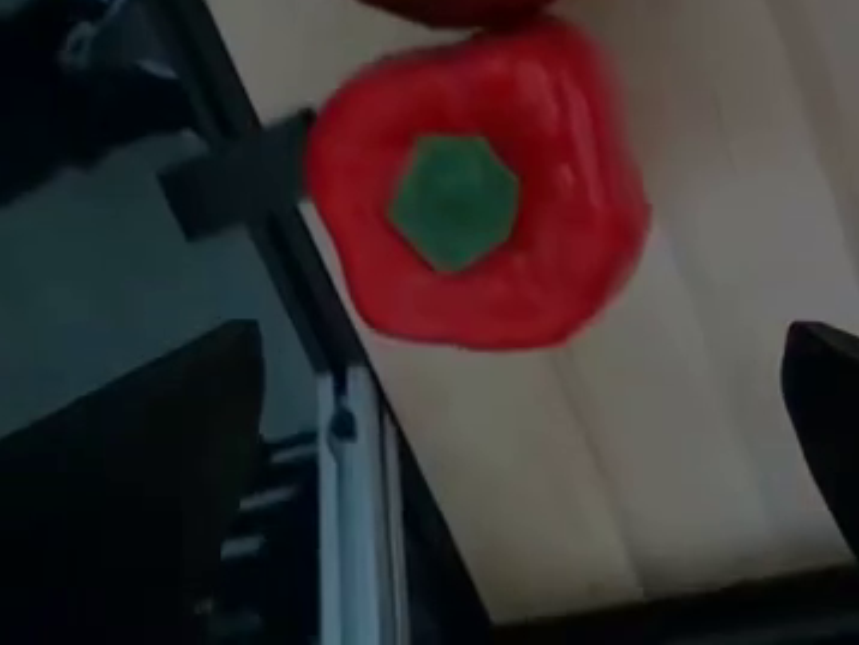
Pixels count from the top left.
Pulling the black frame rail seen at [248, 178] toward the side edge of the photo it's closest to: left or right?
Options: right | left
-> left
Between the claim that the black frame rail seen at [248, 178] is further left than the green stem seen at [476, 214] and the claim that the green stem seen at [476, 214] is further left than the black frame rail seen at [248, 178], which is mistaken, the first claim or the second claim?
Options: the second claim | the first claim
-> the second claim
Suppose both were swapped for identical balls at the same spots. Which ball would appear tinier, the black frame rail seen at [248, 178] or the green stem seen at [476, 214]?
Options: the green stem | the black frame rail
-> the black frame rail
